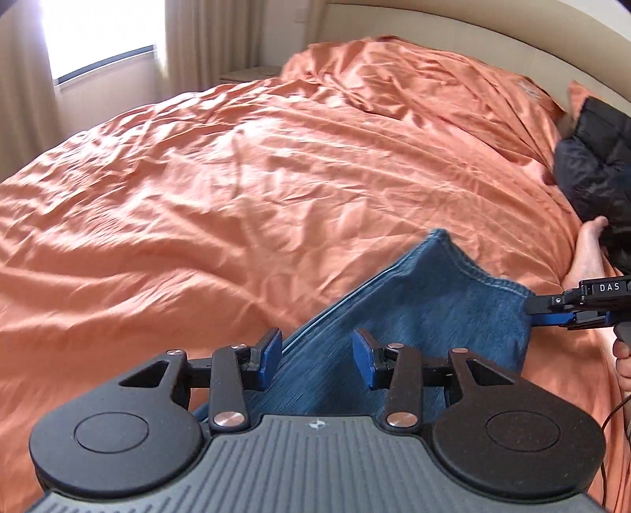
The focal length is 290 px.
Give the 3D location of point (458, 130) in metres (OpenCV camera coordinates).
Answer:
(0.315, -0.298, 0.545)

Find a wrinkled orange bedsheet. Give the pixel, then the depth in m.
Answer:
(237, 177), 0.388 m

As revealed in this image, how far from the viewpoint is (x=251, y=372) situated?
0.09m

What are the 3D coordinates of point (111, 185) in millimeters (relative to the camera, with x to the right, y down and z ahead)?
(-334, -130, 381)

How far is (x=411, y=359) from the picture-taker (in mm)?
89

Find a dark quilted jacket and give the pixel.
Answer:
(595, 166)

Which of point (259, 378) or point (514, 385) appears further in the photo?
point (259, 378)

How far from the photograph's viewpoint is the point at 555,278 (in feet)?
1.06

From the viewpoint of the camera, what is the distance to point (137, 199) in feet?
1.17

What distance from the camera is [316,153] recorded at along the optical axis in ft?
1.48

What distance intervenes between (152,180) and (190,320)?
28.0 cm

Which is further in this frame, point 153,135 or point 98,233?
point 153,135

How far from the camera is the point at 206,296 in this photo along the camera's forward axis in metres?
0.24

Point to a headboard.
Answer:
[453,27]

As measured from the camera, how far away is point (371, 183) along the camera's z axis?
0.40 m

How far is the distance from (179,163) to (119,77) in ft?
4.01

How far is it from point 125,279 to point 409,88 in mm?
709

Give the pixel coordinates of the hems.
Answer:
(517, 289)

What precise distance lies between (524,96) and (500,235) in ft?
1.49

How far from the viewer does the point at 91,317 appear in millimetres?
206

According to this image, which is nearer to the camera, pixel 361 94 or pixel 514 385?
pixel 514 385
